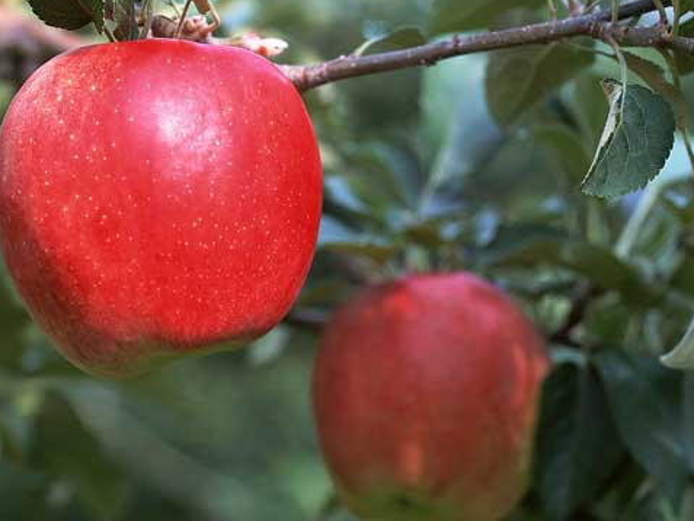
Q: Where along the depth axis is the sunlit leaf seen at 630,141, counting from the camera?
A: 49 centimetres
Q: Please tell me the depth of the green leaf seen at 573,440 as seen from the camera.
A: 64 centimetres
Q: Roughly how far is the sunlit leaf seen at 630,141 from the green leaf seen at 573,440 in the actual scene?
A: 19 centimetres
